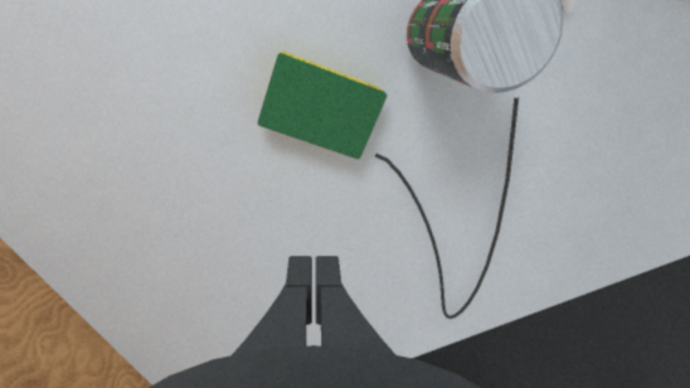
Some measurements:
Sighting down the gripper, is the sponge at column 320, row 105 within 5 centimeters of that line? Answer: yes
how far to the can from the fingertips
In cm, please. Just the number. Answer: 18.3
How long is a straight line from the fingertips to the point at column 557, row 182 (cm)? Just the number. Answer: 37.2
